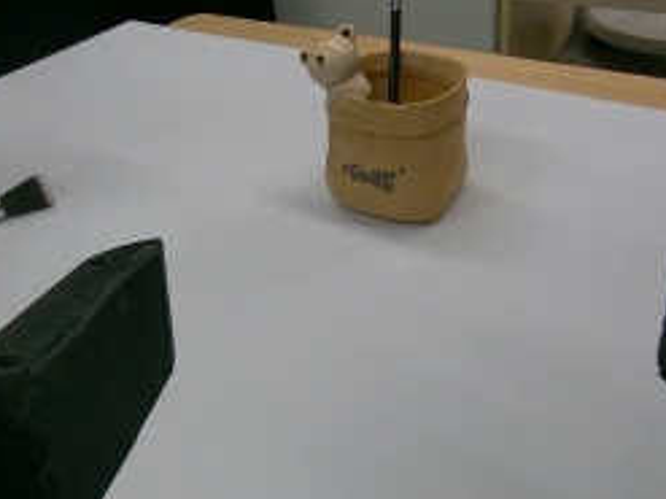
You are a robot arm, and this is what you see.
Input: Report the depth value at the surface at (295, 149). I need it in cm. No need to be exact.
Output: roughly 42 centimeters
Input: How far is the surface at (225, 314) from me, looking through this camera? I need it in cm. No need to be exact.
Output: roughly 30 centimeters
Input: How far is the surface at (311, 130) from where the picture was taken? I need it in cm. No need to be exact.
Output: roughly 44 centimeters
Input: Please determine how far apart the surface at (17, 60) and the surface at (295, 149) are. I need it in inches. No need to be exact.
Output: roughly 48 inches
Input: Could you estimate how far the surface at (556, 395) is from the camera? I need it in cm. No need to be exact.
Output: roughly 24 centimeters
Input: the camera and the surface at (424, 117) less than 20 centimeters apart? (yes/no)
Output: no
